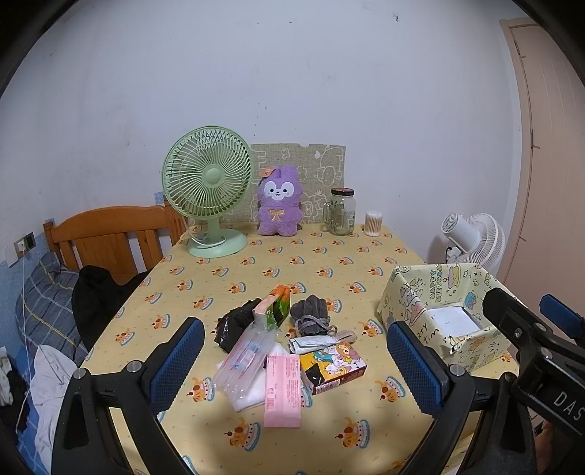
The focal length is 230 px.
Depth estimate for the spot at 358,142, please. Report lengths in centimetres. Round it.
68
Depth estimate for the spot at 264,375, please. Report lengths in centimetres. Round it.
23
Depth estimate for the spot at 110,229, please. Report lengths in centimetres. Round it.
69
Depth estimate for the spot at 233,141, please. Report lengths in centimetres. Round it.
44
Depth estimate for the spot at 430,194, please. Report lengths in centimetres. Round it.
77
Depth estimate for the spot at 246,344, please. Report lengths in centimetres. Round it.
25
